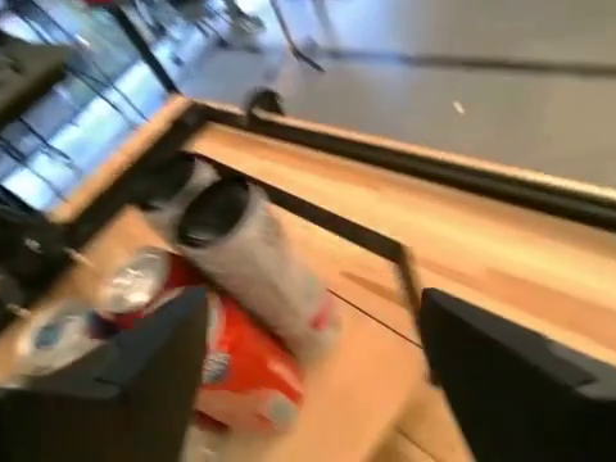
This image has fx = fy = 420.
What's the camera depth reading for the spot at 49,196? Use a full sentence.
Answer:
The distance from the camera to the spot at 49,196 comes out to 2.68 m.
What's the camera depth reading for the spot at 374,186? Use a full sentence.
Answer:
The distance from the camera to the spot at 374,186 comes out to 0.49 m.
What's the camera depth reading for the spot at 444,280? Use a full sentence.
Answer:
The distance from the camera to the spot at 444,280 comes out to 0.38 m.
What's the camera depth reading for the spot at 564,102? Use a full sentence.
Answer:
The distance from the camera to the spot at 564,102 comes out to 1.62 m.
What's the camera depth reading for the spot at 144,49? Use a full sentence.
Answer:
The distance from the camera to the spot at 144,49 comes out to 2.48 m.
